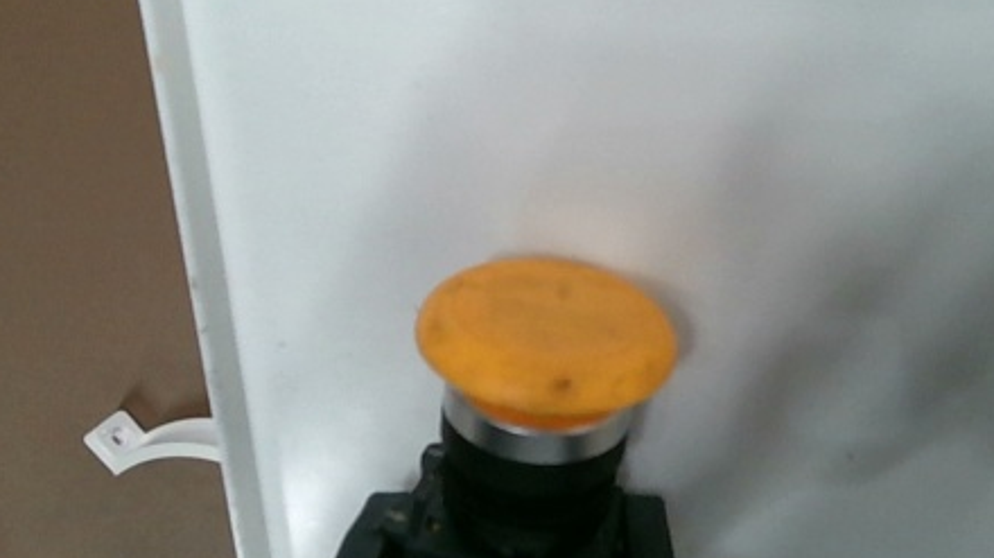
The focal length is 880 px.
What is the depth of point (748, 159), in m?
0.134
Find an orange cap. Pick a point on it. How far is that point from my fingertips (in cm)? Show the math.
Where the fingertips would meet: at (519, 547), depth ≈ 16.4 cm
Orange cap: at (554, 344), depth ≈ 12.7 cm
Ahead = object depth − fingertip depth = 12.7 − 16.4 = -3.7 cm
Right of the fingertips ≈ 0.8 cm
Down from the fingertips ≈ -4.3 cm
Distance = √(ahead² + right² + down²) = √((-3.7)² + 0.8² + (-4.3)²) = 5.7 cm
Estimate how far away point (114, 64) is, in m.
0.388
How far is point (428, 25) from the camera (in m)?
0.140
